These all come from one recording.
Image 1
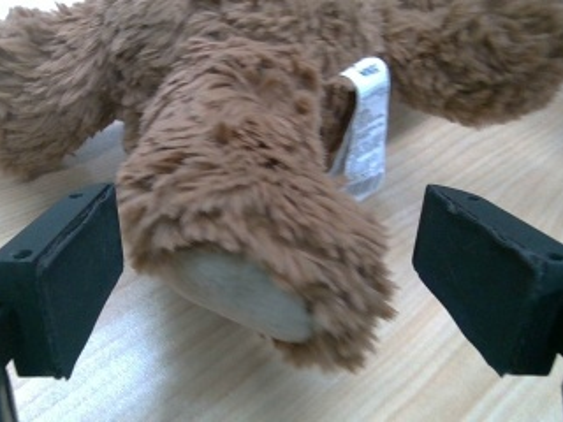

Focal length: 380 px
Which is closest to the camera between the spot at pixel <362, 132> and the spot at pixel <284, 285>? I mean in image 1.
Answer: spot at pixel <284, 285>
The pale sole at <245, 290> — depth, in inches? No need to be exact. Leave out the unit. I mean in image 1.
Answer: 4
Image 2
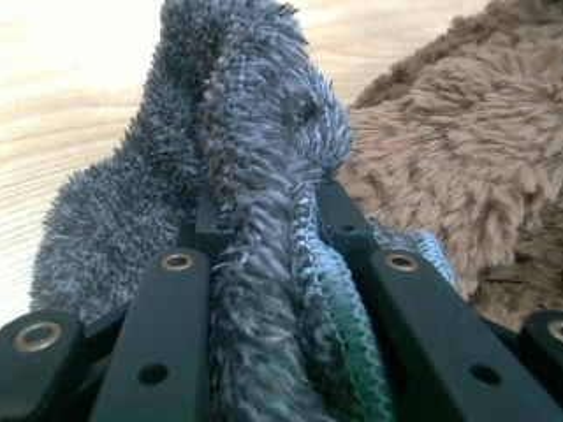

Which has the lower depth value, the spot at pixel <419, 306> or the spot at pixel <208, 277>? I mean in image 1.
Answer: spot at pixel <208, 277>
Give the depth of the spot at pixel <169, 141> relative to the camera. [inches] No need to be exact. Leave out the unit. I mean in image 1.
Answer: 4
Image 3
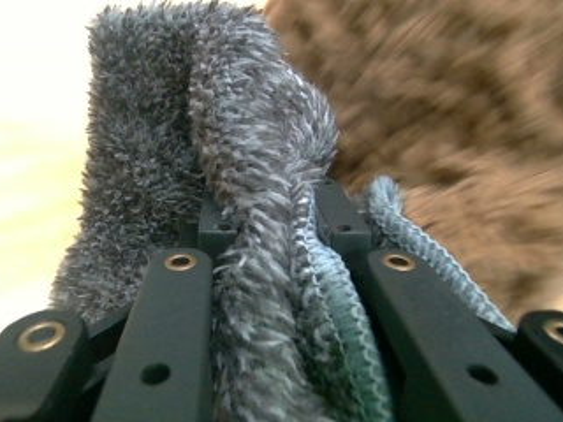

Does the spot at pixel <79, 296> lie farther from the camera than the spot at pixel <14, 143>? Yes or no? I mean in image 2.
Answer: No.
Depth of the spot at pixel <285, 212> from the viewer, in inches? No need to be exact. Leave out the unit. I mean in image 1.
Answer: 4
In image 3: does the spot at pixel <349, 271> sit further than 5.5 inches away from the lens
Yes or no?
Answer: No.
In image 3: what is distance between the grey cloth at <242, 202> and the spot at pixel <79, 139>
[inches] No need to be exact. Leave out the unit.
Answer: 6
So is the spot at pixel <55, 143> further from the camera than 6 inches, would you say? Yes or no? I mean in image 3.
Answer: Yes.
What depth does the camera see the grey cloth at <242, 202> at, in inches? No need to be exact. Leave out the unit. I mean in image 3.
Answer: 3
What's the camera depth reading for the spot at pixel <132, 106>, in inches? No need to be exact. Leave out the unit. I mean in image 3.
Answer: 5
